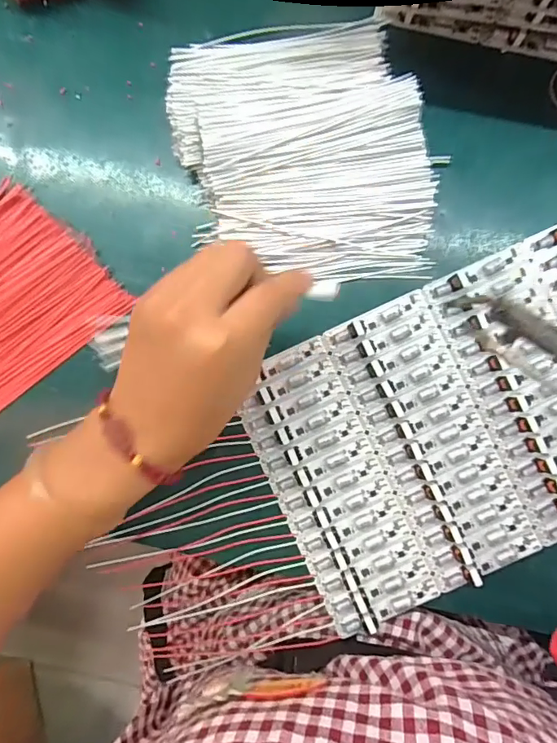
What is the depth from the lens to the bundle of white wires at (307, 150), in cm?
31.8
